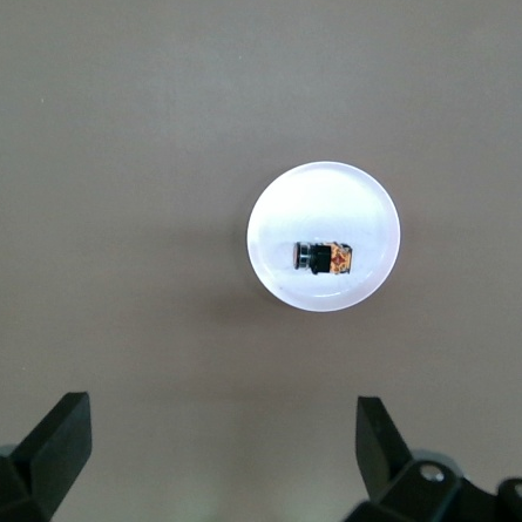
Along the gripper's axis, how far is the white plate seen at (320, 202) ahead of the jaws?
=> Approximately 401 millimetres
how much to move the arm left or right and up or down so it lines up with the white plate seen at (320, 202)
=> 92 millimetres right, then 63 millimetres up
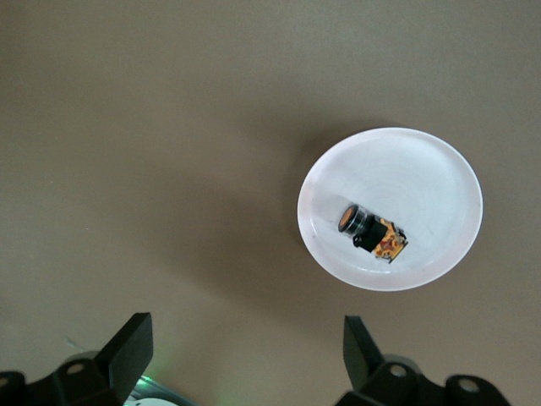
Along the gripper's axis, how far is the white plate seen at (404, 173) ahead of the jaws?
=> Approximately 180 millimetres
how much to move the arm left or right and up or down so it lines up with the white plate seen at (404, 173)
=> 148 millimetres right, then 71 millimetres up
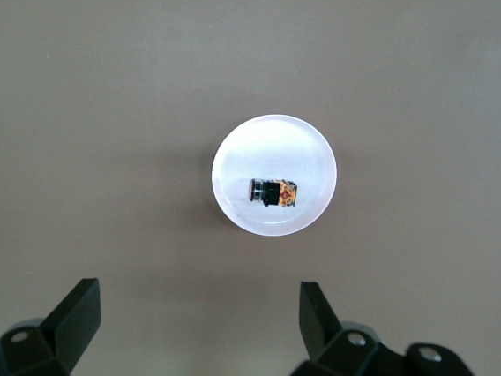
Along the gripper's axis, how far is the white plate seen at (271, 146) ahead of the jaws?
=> Approximately 355 millimetres
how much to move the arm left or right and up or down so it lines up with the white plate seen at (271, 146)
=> 83 millimetres right, then 47 millimetres up
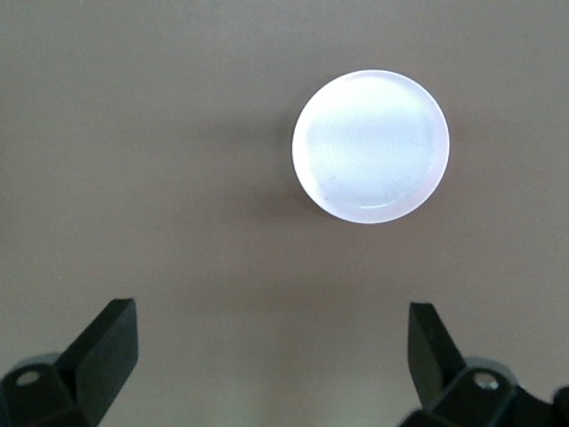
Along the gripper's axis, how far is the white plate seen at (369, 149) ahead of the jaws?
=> Approximately 401 millimetres
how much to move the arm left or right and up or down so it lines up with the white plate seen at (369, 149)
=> 90 millimetres right, then 8 millimetres up
